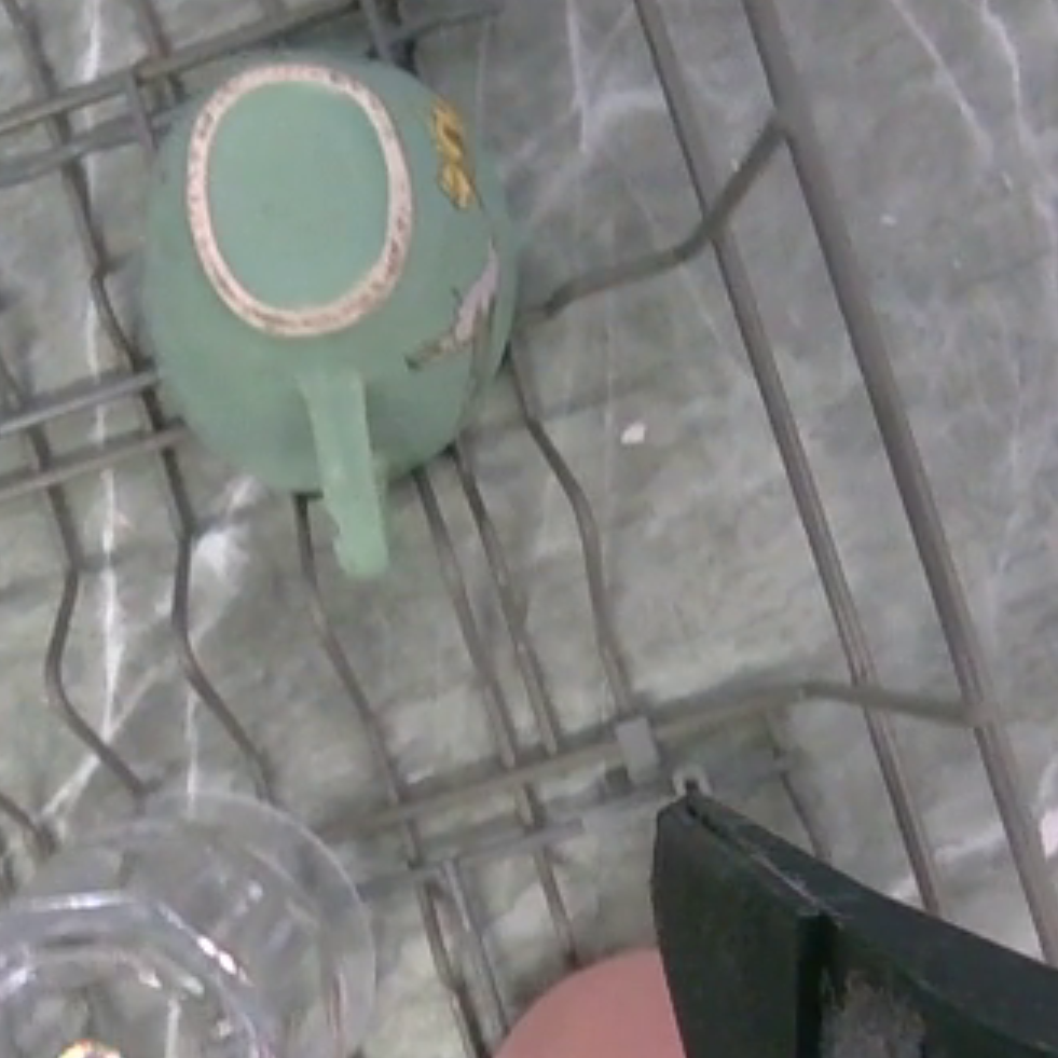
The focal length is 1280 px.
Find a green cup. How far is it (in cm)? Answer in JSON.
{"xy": [321, 224], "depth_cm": 23.3}
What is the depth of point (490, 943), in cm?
30.5
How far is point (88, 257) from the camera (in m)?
0.305
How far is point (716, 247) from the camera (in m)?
0.295
